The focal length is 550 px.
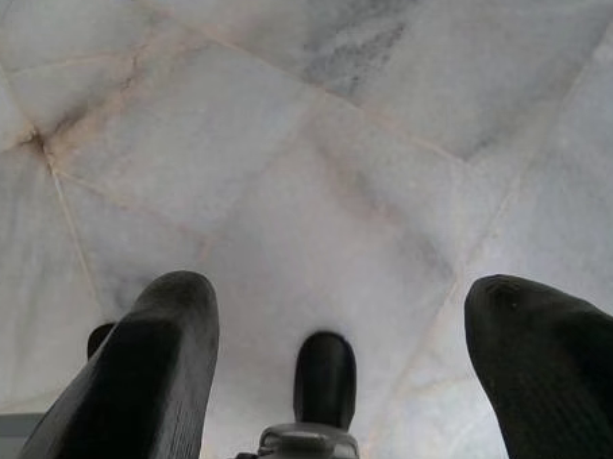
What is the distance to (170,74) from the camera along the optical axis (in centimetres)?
69.5

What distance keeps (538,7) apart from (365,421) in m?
0.537

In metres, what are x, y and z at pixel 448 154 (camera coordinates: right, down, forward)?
(0.170, -0.089, 0.672)

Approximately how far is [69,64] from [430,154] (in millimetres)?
478

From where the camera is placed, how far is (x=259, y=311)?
665 millimetres

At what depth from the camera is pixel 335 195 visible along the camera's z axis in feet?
2.210

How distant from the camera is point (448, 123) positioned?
2.215 ft

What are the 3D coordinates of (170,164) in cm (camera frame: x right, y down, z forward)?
(-17.3, -8.3, 68.6)

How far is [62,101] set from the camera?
2.289 ft

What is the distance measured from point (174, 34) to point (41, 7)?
0.191 meters

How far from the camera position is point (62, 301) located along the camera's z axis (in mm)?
677

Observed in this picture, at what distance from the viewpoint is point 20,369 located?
2.211 feet

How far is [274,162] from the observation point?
68.0cm

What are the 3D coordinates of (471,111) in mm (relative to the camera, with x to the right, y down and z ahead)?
(197, -141, 675)

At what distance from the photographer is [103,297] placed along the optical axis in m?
0.676

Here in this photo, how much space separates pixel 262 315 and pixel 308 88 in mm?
287

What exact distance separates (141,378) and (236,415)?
635 mm

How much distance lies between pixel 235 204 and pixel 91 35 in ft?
0.976
